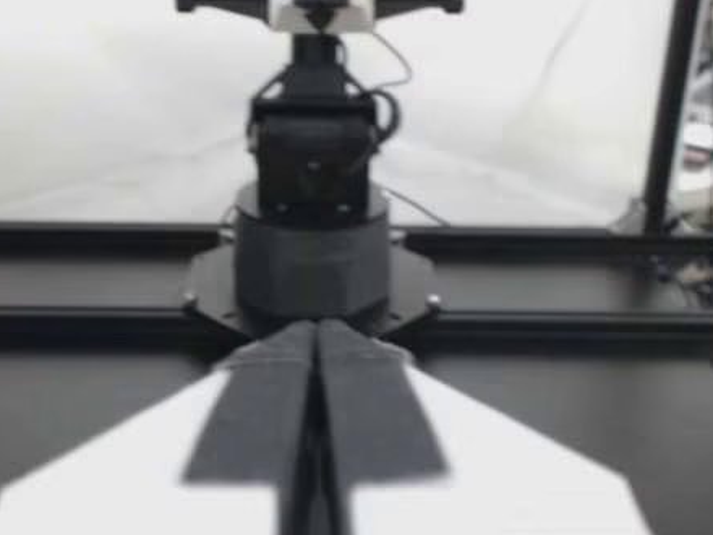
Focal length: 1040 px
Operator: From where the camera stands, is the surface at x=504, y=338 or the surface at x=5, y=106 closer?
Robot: surface at x=504, y=338
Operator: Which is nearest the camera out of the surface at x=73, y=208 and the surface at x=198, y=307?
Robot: surface at x=198, y=307
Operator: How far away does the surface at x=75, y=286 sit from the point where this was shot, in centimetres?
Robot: 82.5
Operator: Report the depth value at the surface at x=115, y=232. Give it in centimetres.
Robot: 89.1
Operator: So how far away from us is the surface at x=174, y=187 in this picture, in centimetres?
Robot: 98.1
